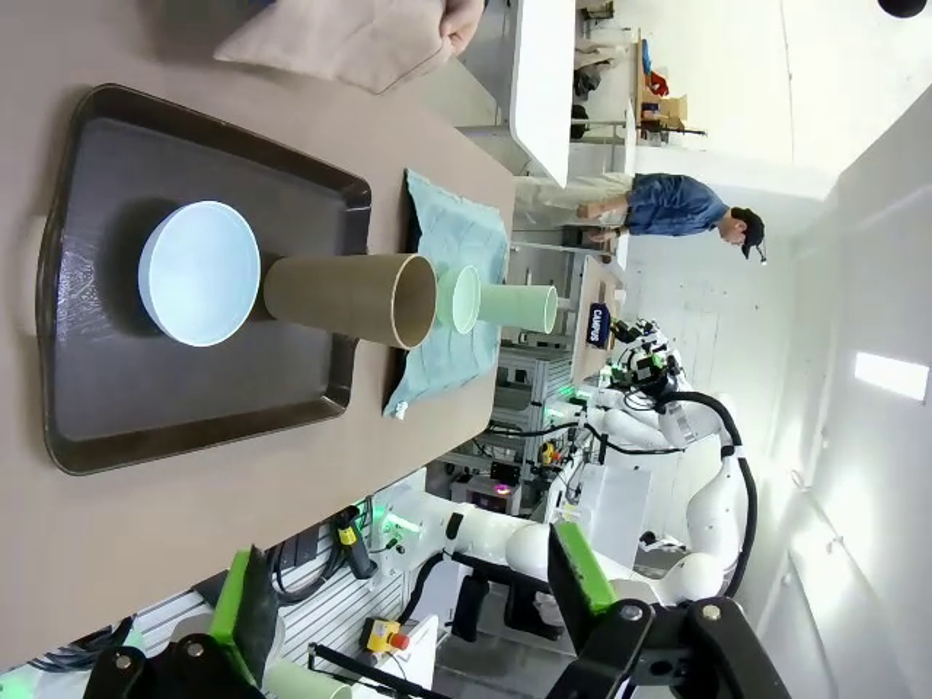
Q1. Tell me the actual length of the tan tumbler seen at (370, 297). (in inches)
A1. Looks like 6.7 in.

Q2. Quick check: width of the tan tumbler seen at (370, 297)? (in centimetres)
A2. Close to 7.1 cm.

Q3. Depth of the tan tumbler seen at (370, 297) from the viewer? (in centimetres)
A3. About 44.1 cm.

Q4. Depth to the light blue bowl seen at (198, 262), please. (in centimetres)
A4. It's about 39.7 cm away.

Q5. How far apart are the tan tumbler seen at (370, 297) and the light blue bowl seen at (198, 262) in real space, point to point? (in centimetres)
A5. I'd say 14.9 cm.

